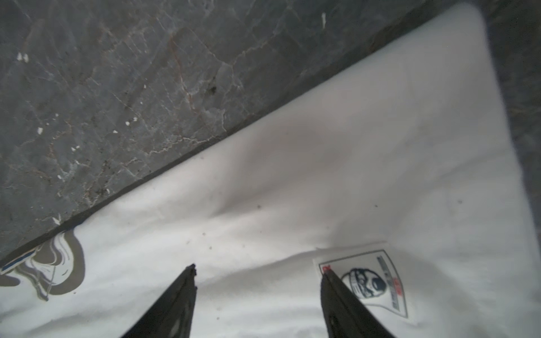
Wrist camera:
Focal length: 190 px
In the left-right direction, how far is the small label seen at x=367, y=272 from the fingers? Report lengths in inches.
2.5 to the right
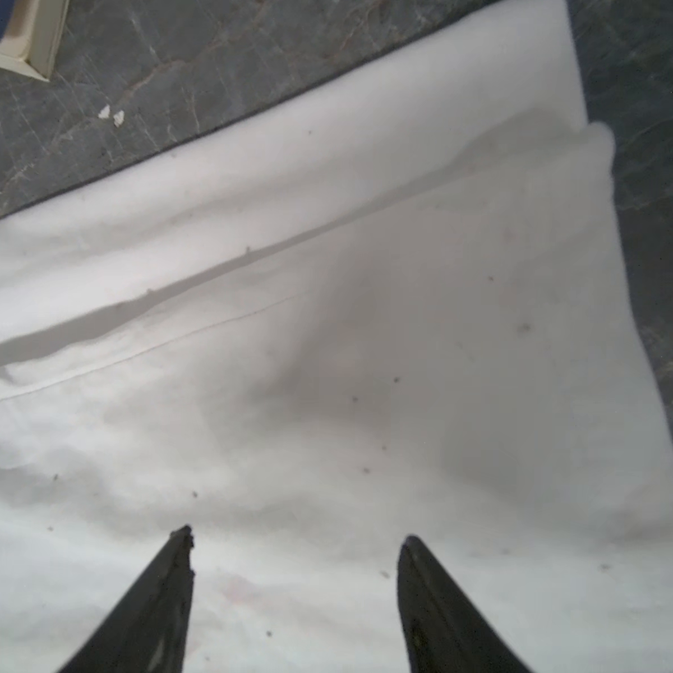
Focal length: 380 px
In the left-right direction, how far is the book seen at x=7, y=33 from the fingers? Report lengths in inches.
4.3 to the left
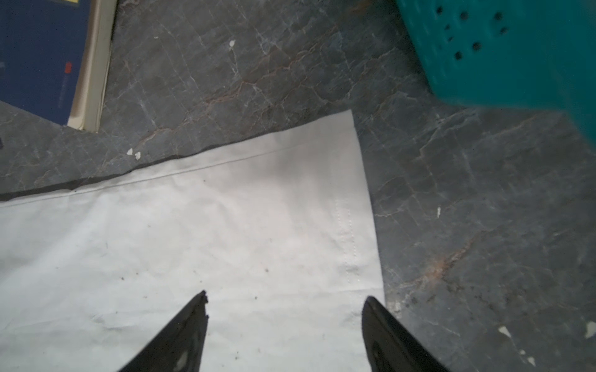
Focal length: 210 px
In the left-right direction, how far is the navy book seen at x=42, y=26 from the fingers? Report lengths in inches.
6.7 to the left
